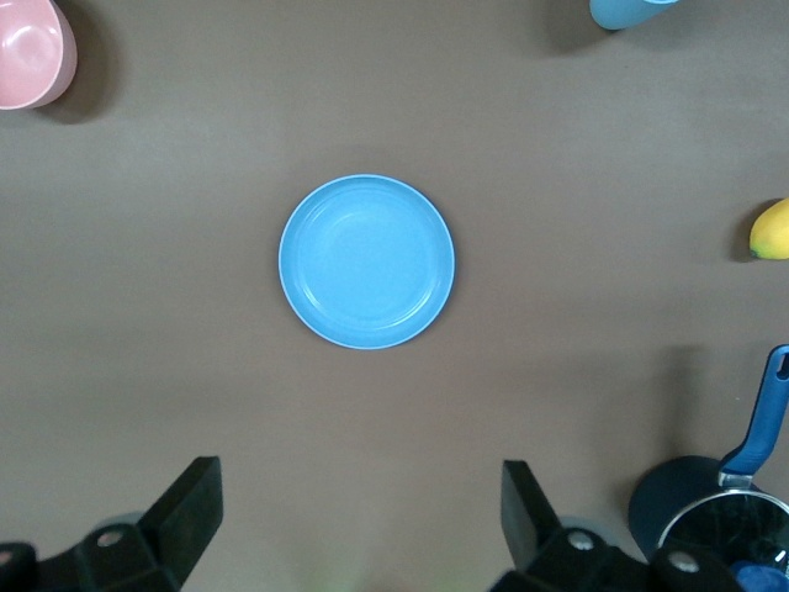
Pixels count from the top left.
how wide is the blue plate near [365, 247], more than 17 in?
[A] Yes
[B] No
B
